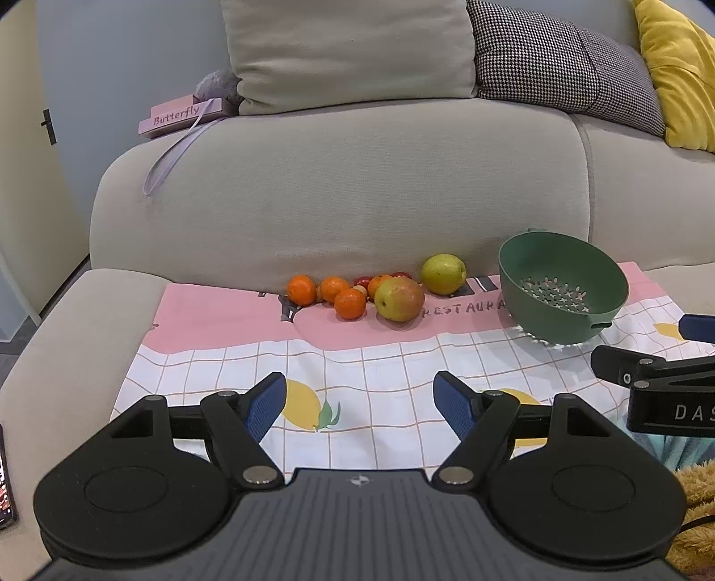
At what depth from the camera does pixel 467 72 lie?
0.46 metres

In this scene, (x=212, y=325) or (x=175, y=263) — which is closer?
(x=212, y=325)

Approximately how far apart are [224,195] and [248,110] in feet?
0.53

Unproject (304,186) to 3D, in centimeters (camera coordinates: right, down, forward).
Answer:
(-8.8, -16.6, 47.1)

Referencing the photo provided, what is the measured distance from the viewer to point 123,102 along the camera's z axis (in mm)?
530

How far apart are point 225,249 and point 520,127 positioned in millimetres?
526

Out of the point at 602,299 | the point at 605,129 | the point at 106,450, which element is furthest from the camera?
the point at 605,129

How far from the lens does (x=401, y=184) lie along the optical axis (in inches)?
18.63

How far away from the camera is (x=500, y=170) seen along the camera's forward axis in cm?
46.9

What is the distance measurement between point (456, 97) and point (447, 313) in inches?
14.57

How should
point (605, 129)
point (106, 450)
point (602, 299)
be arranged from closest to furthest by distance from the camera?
point (106, 450)
point (602, 299)
point (605, 129)

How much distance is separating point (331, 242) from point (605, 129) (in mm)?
578

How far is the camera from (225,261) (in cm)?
50.2

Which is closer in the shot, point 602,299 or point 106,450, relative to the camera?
point 106,450

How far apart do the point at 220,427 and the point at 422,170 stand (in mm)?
470

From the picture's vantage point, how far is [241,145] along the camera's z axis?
0.46m

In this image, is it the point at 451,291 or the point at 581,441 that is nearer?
the point at 581,441

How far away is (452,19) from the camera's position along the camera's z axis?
40.2cm

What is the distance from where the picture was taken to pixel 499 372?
1.192 feet

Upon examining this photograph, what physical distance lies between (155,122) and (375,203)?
456 millimetres

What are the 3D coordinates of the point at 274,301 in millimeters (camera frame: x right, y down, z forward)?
(-131, 5, 478)

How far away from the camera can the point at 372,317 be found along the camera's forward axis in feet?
1.48

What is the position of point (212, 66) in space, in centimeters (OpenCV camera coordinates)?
(-29.8, -45.9, 49.1)
